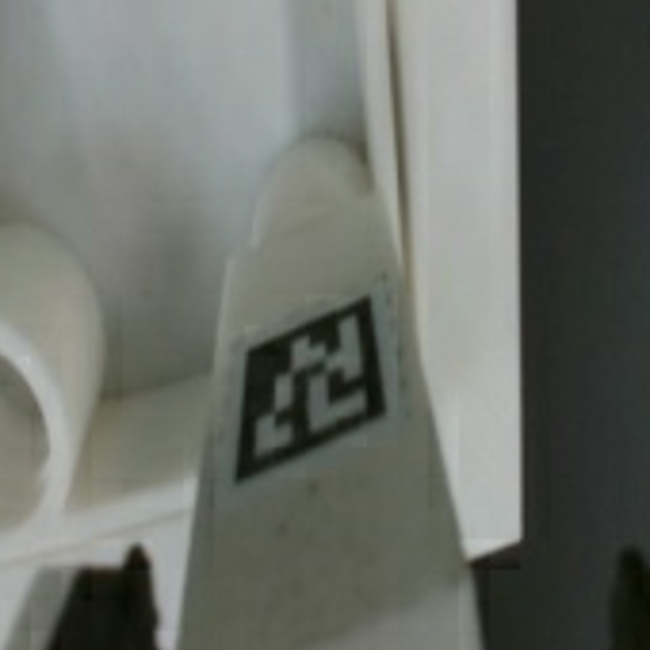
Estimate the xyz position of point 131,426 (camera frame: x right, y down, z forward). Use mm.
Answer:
(-45, 13, 143)

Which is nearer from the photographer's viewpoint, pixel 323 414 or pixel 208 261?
pixel 323 414

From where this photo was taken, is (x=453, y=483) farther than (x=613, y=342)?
No

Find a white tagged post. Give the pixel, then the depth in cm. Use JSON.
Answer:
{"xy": [323, 403], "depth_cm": 8.2}

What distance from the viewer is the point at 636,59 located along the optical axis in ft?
0.450

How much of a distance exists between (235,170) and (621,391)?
10.6cm

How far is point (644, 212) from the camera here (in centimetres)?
14.7

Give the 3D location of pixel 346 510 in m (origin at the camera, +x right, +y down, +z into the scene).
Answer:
(0.002, 0.012, 0.070)

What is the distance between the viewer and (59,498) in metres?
0.128

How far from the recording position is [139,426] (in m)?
0.143

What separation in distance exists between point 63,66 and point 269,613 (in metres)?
0.096

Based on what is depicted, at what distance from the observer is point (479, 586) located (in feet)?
0.573

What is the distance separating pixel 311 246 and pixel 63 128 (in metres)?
0.063

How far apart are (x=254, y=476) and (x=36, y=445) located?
0.082 metres

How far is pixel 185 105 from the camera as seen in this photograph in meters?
0.134

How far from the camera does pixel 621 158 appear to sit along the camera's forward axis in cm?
14.3

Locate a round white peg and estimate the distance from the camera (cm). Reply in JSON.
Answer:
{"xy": [5, 384], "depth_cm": 14.1}

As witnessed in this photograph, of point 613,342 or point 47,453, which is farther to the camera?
point 613,342

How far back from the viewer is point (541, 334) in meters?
0.155
